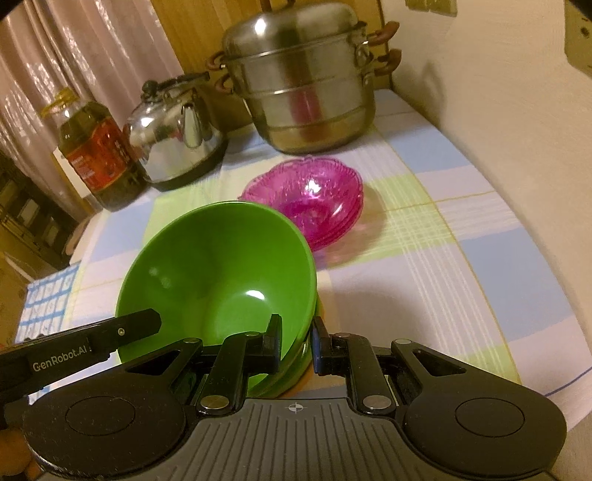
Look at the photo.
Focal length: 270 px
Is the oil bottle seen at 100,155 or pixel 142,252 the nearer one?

pixel 142,252

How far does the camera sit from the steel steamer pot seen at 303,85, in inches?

about 15.6 inches

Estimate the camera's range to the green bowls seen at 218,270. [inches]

about 8.3 inches

